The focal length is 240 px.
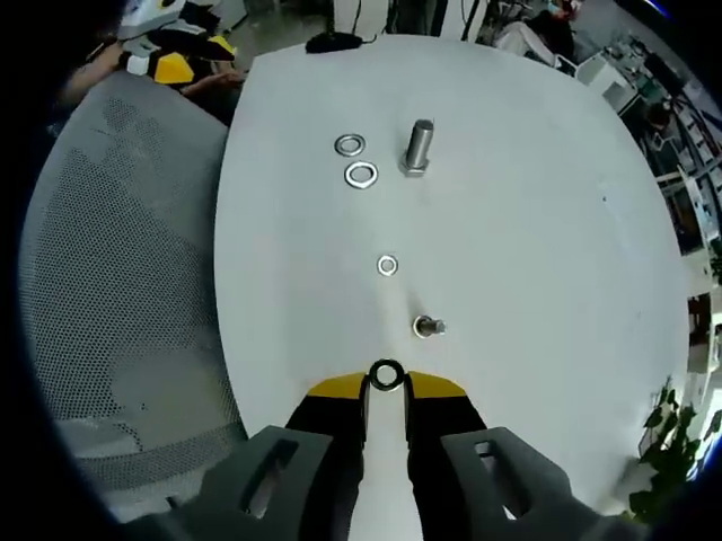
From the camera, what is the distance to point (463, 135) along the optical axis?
0.268 meters

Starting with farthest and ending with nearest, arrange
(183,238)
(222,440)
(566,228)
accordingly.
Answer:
(566,228), (183,238), (222,440)

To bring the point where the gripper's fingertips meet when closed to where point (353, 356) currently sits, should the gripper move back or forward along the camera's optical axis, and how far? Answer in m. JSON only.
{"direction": "forward", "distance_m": 0.076}

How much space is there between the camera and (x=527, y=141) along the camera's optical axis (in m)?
0.278

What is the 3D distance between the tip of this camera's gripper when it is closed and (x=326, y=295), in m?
0.109

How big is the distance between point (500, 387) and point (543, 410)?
0.084 meters

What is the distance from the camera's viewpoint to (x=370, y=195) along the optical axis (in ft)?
0.786

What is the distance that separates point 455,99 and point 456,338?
340mm

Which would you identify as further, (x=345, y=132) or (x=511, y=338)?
(x=345, y=132)

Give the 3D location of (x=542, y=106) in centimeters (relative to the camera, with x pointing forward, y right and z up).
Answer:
(31.4, 33.6, 33.1)

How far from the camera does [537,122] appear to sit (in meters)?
0.295

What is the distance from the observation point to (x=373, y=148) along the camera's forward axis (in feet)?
0.835

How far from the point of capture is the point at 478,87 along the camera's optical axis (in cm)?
30.5

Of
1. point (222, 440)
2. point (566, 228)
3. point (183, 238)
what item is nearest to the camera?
point (222, 440)

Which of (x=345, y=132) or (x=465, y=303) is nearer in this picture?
(x=465, y=303)

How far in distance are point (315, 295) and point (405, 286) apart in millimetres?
84

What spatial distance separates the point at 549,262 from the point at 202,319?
407mm

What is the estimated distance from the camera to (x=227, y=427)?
0.576ft

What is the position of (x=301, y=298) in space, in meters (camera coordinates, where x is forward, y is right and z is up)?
(0.214, -0.071, -0.028)

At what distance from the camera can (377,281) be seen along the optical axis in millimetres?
220

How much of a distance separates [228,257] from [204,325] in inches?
3.23

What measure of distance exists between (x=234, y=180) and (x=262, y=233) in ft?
0.305

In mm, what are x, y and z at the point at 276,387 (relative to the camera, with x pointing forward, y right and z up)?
(194, -96, -114)

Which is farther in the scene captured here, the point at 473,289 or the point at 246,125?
the point at 246,125

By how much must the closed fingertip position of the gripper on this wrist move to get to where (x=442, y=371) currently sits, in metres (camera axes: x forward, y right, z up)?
(0.075, 0.050, -0.041)

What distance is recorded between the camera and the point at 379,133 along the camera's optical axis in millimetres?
261

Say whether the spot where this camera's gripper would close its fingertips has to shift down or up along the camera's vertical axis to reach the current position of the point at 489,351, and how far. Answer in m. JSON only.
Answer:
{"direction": "down", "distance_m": 0.027}
